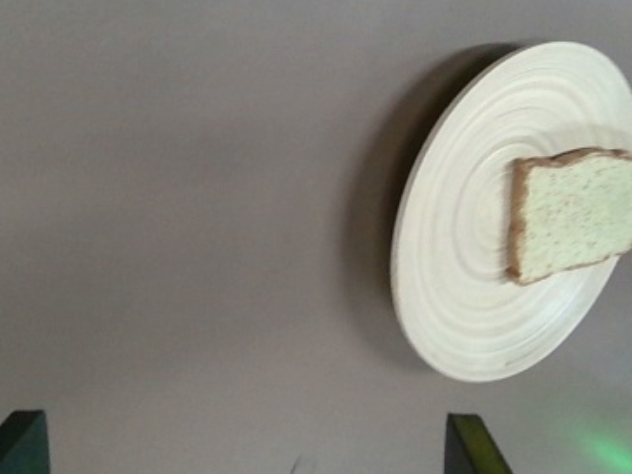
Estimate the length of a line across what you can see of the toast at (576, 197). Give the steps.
Actual size ≈ 11.2 cm
Edge pixels: (576, 150), (576, 268)
Apparent size = 268 − 150 = 118 px
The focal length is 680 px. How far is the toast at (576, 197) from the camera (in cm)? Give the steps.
Depth = focal length × actual size ÷ apparent size = 680 × 11.2 ÷ 118 = 64.5 cm
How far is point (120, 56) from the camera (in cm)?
39.2
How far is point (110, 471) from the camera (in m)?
0.469
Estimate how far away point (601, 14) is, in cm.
61.4
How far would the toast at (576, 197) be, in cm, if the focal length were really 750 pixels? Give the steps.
Depth = focal length × actual size ÷ apparent size = 750 × 11.2 ÷ 118 = 71.2 cm
